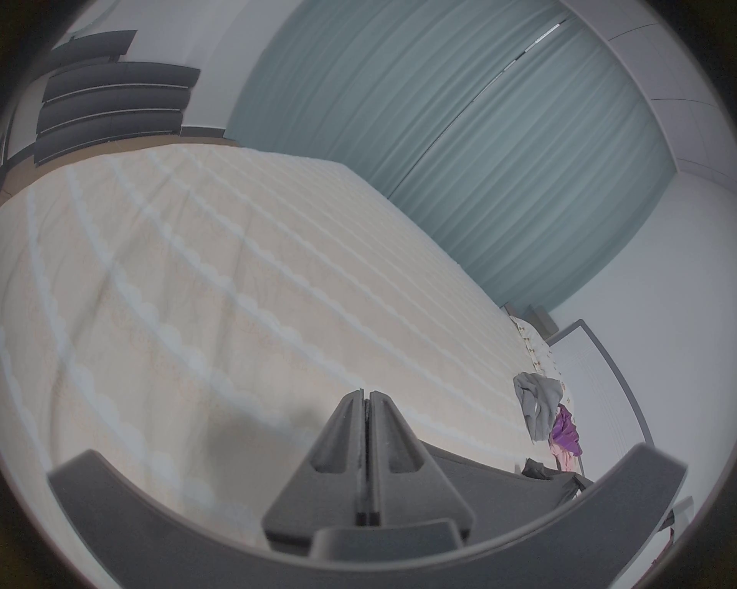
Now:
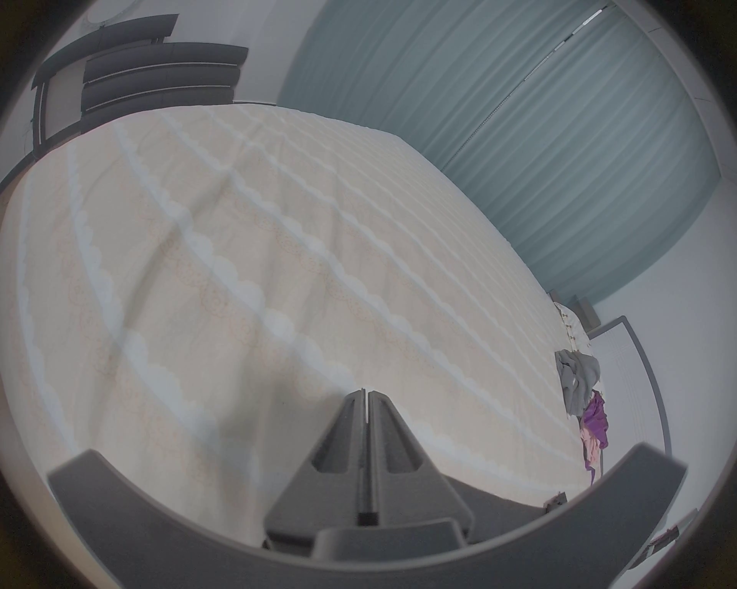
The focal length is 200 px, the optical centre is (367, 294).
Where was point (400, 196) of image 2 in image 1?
[326, 248]
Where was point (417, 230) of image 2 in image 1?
[341, 292]
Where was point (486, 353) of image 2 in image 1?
[425, 429]
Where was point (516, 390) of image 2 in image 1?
[466, 453]
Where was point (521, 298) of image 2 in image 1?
[473, 331]
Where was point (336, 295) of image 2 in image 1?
[221, 423]
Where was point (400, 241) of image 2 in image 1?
[316, 317]
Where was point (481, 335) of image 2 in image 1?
[419, 409]
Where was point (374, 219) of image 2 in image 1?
[282, 293]
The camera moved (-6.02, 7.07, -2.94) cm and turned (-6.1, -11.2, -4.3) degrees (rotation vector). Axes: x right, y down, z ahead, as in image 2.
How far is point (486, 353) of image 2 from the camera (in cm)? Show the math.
In image 1: (425, 429)
Lens distortion: too large to triangulate
Depth by eye ≈ 24.4 cm
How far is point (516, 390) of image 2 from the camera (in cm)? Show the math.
In image 1: (466, 453)
Lens distortion: too large to triangulate
Depth by eye ≈ 24.6 cm
